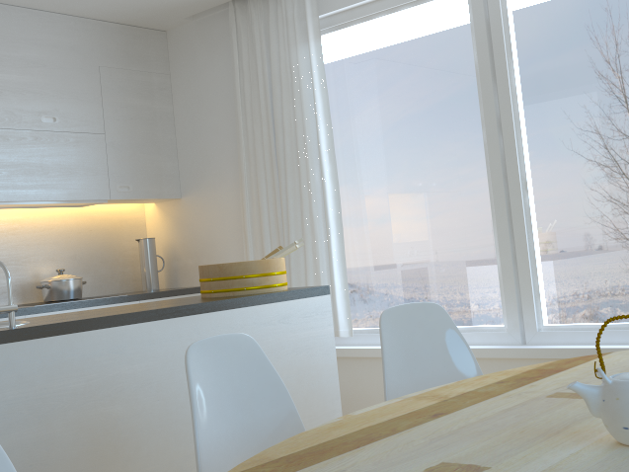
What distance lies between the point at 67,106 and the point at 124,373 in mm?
2754

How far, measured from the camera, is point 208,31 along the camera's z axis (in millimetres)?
5627

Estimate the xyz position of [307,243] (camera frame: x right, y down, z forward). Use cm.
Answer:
(-4, 4, 505)

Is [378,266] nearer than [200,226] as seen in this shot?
Yes

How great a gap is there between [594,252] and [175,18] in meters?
3.01

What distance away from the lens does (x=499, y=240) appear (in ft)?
14.7

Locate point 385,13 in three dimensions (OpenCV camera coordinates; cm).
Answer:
(39, -124, 486)

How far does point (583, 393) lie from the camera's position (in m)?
1.51

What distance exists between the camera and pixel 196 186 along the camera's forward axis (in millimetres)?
5758

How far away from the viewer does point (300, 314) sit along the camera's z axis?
3.63m

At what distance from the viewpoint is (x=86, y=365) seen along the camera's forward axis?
278 centimetres

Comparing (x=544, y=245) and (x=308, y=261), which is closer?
(x=544, y=245)

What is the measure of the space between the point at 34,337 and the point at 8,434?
0.30 meters

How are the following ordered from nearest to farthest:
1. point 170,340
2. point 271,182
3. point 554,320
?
point 170,340 → point 554,320 → point 271,182

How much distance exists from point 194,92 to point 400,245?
1.83 meters

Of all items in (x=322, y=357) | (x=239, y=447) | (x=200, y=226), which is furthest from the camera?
(x=200, y=226)

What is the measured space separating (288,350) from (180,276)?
249cm

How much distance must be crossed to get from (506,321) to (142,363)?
2182mm

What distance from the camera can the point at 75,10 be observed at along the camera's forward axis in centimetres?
519

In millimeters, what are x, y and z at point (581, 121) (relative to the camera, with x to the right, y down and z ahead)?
(1259, -542, 4224)

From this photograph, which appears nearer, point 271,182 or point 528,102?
point 528,102

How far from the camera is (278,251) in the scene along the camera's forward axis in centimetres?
367

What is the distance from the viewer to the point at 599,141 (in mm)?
4174
